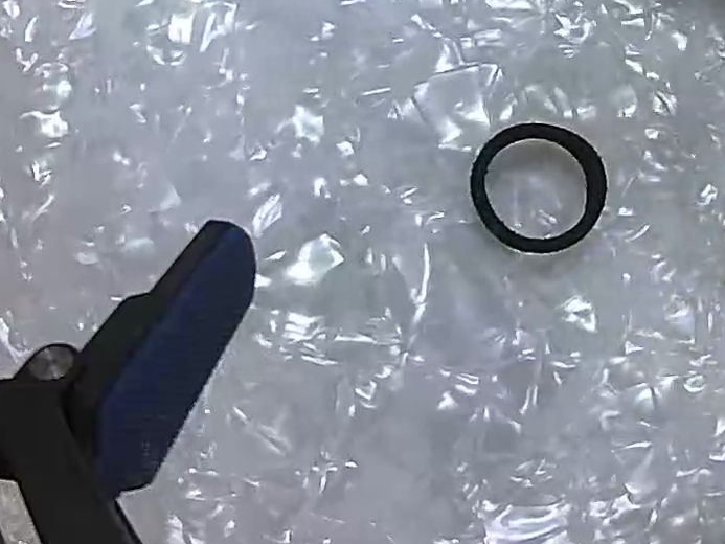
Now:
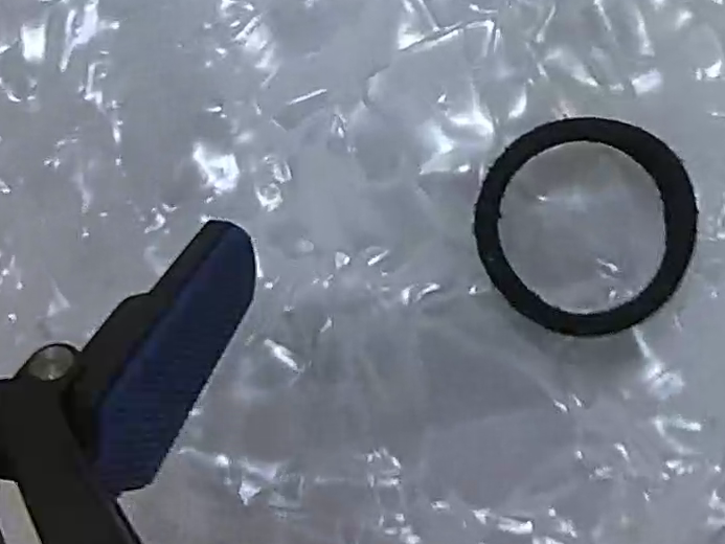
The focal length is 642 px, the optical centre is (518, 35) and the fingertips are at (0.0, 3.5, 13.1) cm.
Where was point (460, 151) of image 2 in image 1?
[466, 136]
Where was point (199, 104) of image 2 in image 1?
[302, 86]
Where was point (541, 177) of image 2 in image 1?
[514, 155]
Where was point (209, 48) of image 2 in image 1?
[314, 52]
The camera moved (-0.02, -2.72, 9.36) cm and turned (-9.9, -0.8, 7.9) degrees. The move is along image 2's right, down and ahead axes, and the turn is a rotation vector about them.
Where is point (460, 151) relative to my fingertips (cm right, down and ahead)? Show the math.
Match in image 1: (466, 136)
Lens distortion: small
Corrected for the turn = (466, 136) rotated by (9.9, 0.8, -7.9) degrees = (482, 30)
Shift in y = 30 − 151 = -121 px
Pixels from centre = 30 − 35 = -5 px
Depth = (focal length × move down − pixels from centre × move ahead) ÷ shift = (642 × (-2.72) − (-5) × 9.36) ÷ (-121) = (-1746.24 − (-46.8)) ÷ (-121) = -1699.44 ÷ (-121) = 14.0 cm
Right of the camera = (x − centre x) × depth ÷ focal length = (460 − 518) × 14.0 ÷ 642 = -1.3 cm
Down from the camera = (y − centre y) × depth ÷ focal length = (151 − 35) × 14.0 ÷ 642 = 2.5 cm
Offset = (right, down, depth) − fingertips = (-1.3, 2.5, 14.0) − (0.0, 3.5, 13.1) = (-1.3, -1.0, 0.9) cm
If I closed now, would that point be between the fingertips? maybe
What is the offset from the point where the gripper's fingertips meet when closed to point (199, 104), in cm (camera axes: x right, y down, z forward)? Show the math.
Match in image 1: (302, 86)
Lens distortion: too large to triangulate
Estimated depth ≈ 14.1 cm
Right of the camera ≈ -7.7 cm
Down from the camera ≈ 1.7 cm
Offset = (right, down, depth) − fingertips = (-7.7, 1.7, 14.1) − (0.0, 3.5, 13.1) = (-7.7, -1.8, 1.0) cm
If I closed now, would that point be between the fingertips? no
